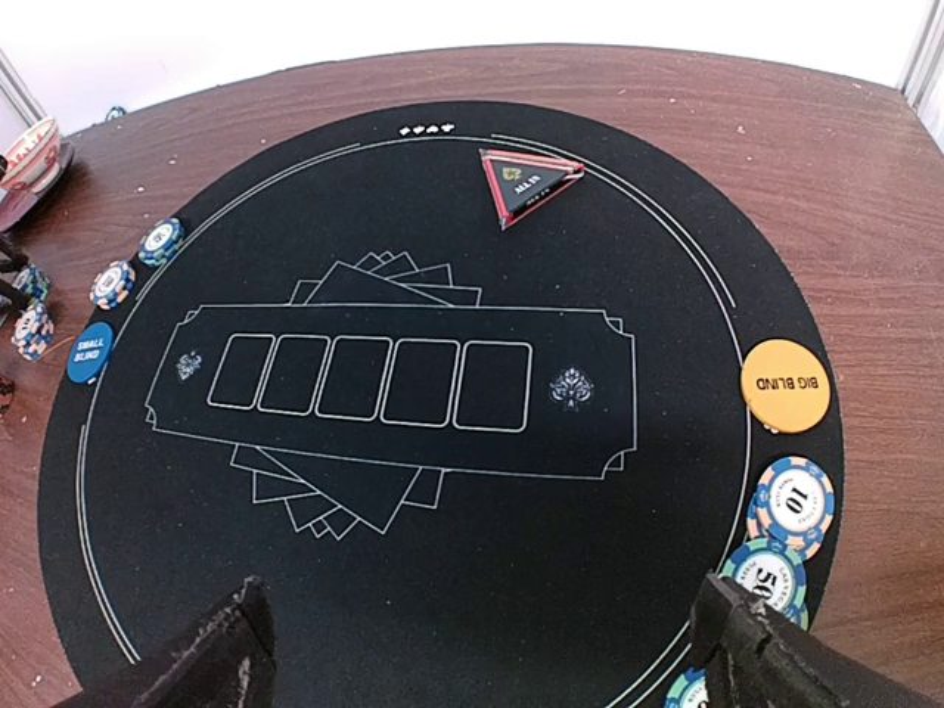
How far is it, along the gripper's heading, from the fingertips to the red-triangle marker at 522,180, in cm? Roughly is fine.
25 centimeters
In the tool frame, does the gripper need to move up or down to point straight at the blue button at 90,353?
down
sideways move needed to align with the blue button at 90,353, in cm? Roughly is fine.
28 centimeters left
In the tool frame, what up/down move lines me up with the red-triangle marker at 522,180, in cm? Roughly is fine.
6 centimeters up
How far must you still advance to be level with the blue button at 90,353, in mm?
192 millimeters
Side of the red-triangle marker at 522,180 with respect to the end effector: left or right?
right
